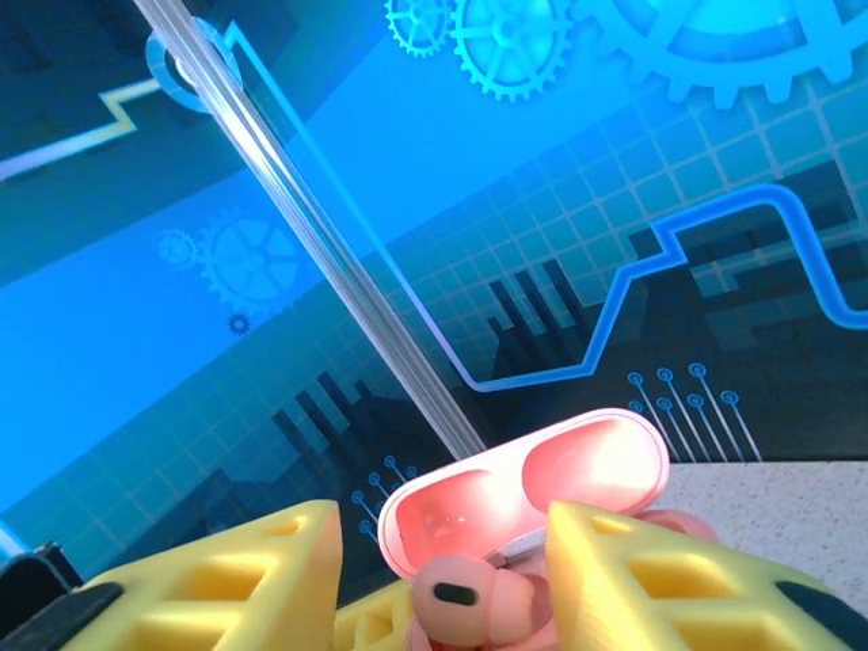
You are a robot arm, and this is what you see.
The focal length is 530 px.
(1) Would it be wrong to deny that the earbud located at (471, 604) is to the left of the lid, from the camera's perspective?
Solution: Yes
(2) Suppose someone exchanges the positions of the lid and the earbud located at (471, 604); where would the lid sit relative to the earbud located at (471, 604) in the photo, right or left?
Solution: Left
